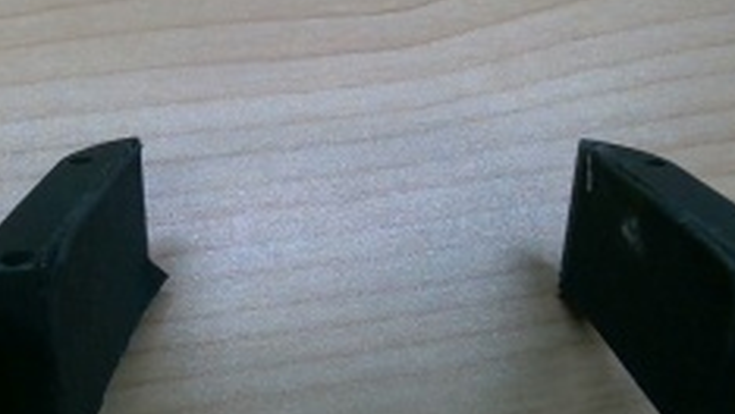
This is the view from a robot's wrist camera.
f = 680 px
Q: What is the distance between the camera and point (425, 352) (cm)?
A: 10.6
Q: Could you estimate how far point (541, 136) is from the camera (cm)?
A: 12.4
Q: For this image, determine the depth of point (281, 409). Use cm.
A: 10.1
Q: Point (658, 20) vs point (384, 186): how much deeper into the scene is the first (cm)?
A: 2.1
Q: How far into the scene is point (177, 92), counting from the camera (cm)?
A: 12.1
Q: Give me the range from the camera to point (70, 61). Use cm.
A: 12.2
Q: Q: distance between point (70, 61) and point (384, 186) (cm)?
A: 6.3
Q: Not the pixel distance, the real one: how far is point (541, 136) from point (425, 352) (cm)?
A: 4.5
